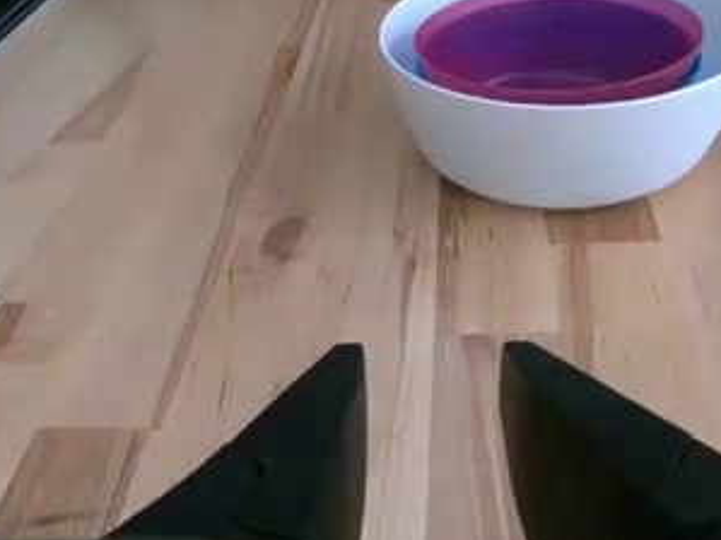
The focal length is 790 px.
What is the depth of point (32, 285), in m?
0.33
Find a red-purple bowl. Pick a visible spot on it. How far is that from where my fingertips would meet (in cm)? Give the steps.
Where the fingertips would meet: pixel (441, 370), depth ≈ 10.9 cm
Red-purple bowl: pixel (558, 44), depth ≈ 38.3 cm
Forward = object depth − fingertip depth = 38.3 − 10.9 = 27.4 cm
Right of the fingertips ≈ 8.4 cm
Down from the fingertips ≈ -11.3 cm
Total distance = √(forward² + right² + down²) = √(27.4² + 8.4² + (-11.3)²) = 30.8 cm
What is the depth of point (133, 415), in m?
0.27
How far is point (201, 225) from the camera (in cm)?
35.1
